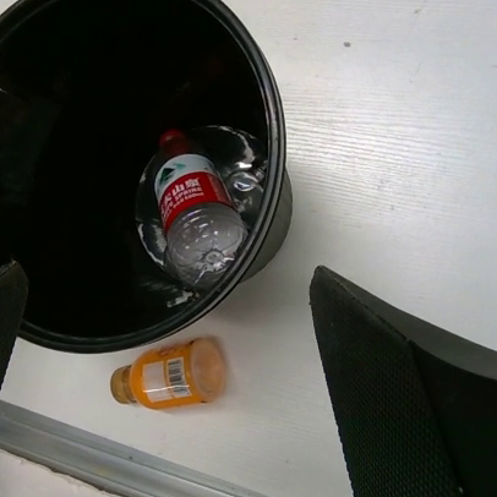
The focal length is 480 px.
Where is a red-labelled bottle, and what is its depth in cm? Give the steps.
Location: (203, 224)
Edge pixels: (161, 213), (231, 202)
Size in pixels = √((231 - 161)² + (213 - 202)²) = 71 px
Physical size ≈ 5.9 cm
Distance = focal length × physical size / size in pixels = 480 × 5.9 / 71 = 39.9 cm
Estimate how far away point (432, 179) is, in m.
0.462
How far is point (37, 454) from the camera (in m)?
0.584
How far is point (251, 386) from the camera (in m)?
0.502
